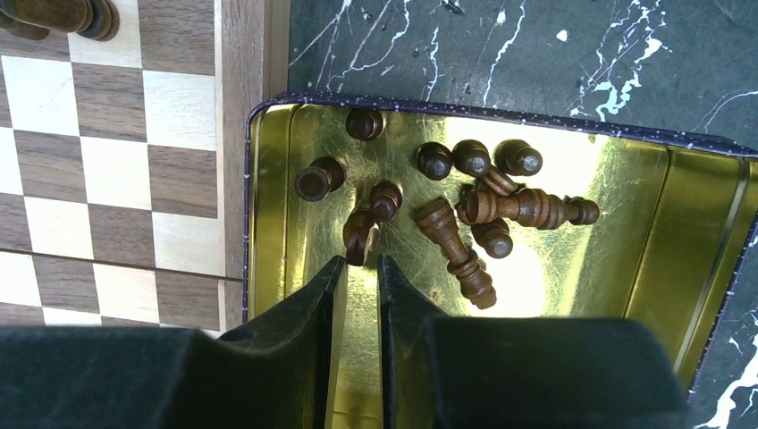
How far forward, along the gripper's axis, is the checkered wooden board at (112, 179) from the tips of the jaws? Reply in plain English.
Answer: The forward offset of the checkered wooden board at (112, 179) from the gripper's fingertips along the approach axis is 4.1 centimeters.
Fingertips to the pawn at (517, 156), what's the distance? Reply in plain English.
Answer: The distance from the fingertips to the pawn at (517, 156) is 7.3 centimeters.
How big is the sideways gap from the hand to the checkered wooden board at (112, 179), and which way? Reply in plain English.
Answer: Measured sideways from the fingers, the position of the checkered wooden board at (112, 179) is 10.9 centimeters to the left.
